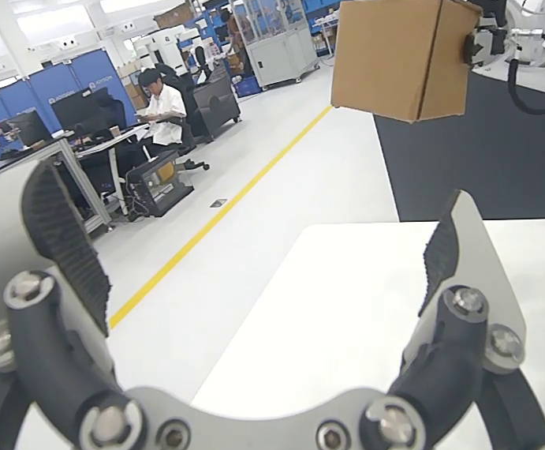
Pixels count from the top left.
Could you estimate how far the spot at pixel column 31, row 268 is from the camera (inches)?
Approx. 3.2 inches
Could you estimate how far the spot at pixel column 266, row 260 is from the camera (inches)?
Approx. 84.3 inches
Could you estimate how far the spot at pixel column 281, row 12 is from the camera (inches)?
Approx. 200.4 inches
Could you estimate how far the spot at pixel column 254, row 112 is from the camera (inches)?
Approx. 196.6 inches
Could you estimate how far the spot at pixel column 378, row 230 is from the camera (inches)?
Approx. 36.0 inches
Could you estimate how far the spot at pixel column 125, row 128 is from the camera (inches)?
Approx. 129.9 inches
